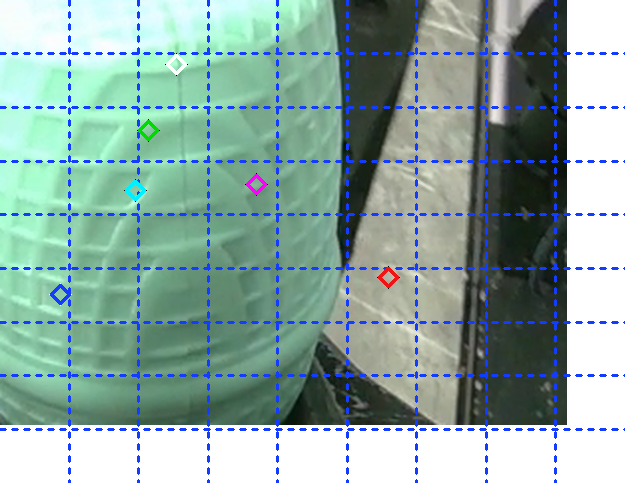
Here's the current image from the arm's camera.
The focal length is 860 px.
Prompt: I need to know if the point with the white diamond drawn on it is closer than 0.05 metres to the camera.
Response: nope

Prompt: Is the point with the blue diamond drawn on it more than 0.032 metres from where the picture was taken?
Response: yep

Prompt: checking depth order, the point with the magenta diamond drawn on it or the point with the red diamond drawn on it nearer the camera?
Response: That's the point with the magenta diamond drawn on it.

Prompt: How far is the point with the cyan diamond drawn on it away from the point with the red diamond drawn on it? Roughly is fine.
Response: About 0.49 metres.

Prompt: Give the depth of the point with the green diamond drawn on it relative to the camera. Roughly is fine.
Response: Roughly 0.07 metres.

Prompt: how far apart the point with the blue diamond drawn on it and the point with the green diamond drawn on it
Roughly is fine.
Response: 0.02 metres or so.

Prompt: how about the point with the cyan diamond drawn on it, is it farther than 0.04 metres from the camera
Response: yep

